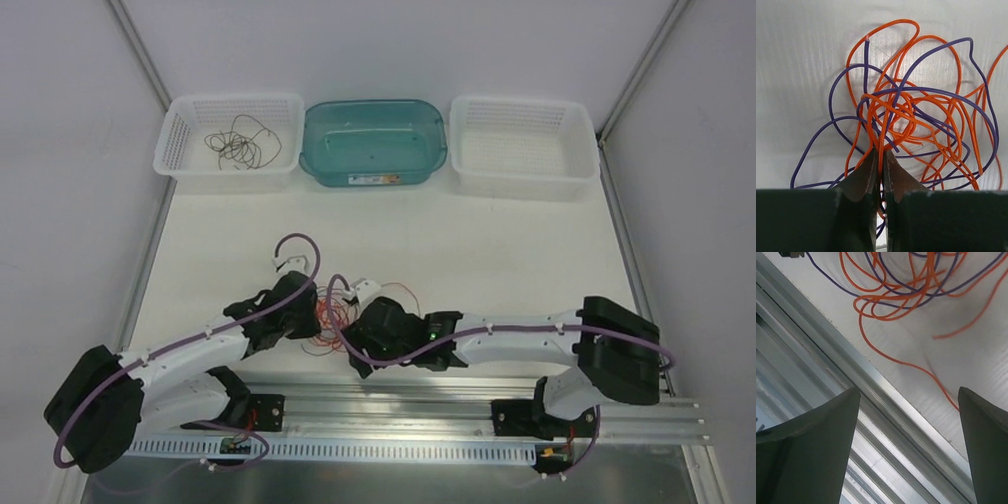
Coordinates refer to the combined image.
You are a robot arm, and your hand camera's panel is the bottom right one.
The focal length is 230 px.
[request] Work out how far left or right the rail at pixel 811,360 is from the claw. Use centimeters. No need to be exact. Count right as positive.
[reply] -9
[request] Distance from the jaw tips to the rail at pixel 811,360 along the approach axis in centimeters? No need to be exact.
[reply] 6
